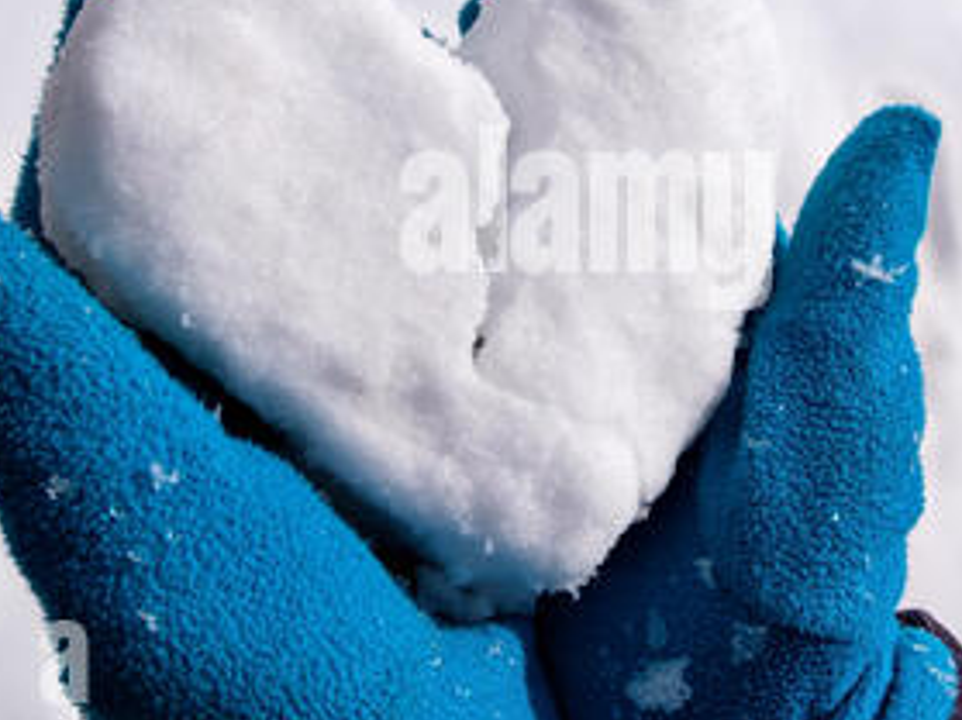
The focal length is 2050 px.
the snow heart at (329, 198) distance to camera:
0.360 m
